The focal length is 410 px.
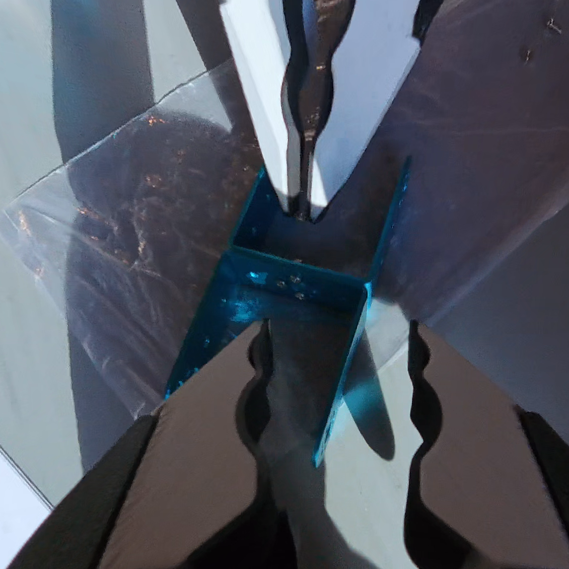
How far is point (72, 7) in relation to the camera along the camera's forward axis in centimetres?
27.8

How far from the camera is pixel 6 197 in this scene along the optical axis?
22.5 centimetres

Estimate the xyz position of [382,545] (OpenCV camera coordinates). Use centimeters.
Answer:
(3.4, 9.1, 12.5)

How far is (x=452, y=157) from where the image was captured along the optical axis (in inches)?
7.58

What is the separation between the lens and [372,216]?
7.31 inches

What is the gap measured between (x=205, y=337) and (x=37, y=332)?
0.079 m

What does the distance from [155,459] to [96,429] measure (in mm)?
100

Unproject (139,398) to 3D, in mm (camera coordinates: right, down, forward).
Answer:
(-57, 47, 167)

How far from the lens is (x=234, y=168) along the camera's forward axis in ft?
0.691

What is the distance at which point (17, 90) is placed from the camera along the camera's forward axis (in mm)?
256

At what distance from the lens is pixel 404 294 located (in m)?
0.166

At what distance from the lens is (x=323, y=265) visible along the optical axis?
0.179m

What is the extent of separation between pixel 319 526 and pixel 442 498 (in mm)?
86

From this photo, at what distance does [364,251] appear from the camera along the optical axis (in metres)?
0.178

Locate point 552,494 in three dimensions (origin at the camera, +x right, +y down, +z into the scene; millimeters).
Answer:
(48, 37, 61)
